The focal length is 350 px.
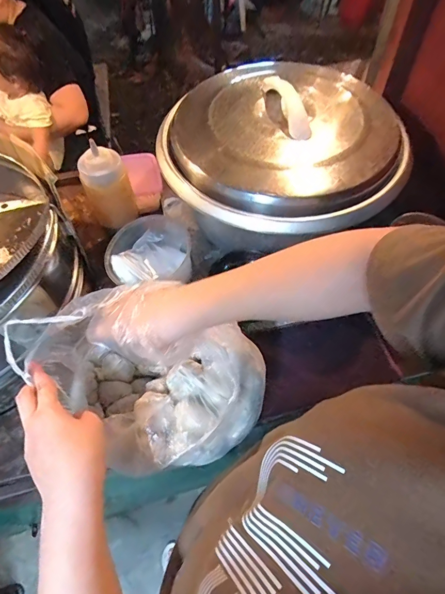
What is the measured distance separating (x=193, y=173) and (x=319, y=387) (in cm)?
39.8

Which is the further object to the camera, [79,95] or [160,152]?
[79,95]

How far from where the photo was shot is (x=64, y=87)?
127.9cm

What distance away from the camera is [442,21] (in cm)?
62.7

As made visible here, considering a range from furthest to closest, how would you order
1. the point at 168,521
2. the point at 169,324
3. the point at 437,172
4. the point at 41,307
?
the point at 168,521 → the point at 437,172 → the point at 41,307 → the point at 169,324

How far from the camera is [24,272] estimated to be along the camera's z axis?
17.91 inches

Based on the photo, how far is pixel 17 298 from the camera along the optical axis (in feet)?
1.51

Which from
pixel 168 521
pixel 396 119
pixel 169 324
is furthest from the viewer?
pixel 168 521

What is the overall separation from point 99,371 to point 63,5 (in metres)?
1.98

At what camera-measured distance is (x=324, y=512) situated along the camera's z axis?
0.21 m

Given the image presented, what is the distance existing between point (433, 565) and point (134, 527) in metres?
1.38

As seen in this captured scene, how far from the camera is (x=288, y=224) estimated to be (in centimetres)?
50.4

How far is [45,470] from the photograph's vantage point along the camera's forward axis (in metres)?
0.32

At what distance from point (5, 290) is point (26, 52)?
110.8 cm

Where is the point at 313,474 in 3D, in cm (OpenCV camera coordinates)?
(5.7, 11.2, 22.3)

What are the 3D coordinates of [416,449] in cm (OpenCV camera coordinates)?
(10.3, 8.1, 18.7)

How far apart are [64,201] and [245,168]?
1.500 feet

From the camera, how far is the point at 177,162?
57.2 centimetres

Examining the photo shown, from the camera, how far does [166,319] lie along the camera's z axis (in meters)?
0.40

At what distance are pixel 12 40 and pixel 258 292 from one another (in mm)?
1268

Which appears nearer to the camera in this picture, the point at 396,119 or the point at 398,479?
the point at 398,479

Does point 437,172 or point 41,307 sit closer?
point 41,307

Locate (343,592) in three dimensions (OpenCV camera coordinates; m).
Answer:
(0.060, 0.148, 0.177)
